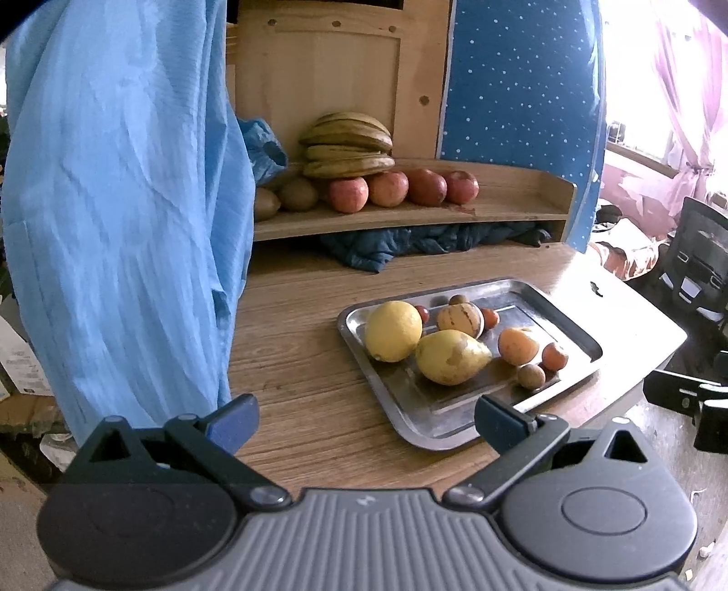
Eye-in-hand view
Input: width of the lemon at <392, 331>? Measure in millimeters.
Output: 52 mm
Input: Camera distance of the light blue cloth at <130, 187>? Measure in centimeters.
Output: 16.9 cm
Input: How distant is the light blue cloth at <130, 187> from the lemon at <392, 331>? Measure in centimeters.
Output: 24.5 cm
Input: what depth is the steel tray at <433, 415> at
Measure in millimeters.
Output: 281 mm
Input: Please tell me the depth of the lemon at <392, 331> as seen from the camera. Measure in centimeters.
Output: 30.7 cm
